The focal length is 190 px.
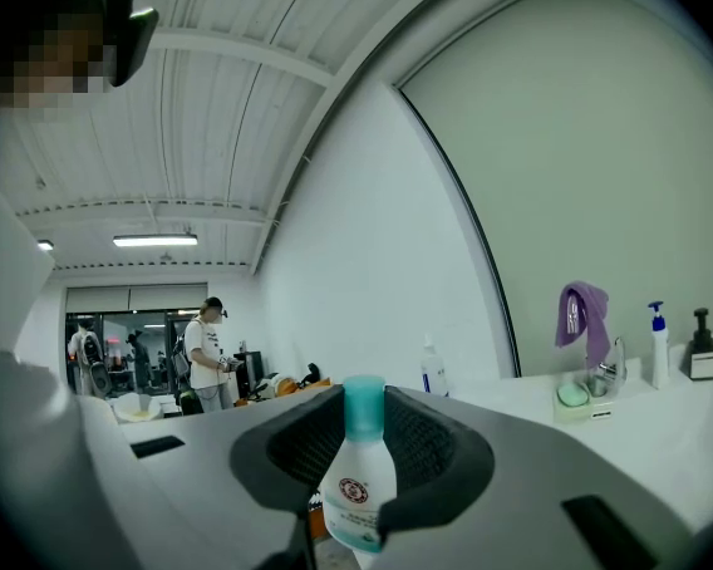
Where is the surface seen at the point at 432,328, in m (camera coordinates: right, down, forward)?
(0.278, 0.159, 0.649)

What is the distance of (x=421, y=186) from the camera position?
69.7 centimetres

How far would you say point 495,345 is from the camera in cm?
46.6

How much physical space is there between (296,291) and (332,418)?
1818 millimetres

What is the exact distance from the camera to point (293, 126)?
1490mm

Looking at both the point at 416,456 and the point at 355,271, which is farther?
the point at 355,271

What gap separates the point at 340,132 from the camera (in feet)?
4.11

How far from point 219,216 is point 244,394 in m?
2.81

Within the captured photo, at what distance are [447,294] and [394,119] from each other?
0.93 metres

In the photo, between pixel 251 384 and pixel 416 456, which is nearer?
pixel 416 456

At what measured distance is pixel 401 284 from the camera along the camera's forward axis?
0.78m

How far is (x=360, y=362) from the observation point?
989 millimetres

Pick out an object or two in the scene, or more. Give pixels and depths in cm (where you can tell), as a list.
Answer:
- bottle (353,477)
- person (205,347): 125.1 cm

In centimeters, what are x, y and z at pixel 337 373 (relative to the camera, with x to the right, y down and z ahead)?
(-13.7, 59.6, 119.9)

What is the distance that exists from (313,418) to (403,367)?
30.19 inches

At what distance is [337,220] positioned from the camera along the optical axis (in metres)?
1.23

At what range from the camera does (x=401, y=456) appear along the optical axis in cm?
7.6

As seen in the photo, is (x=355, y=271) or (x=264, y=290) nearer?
(x=355, y=271)
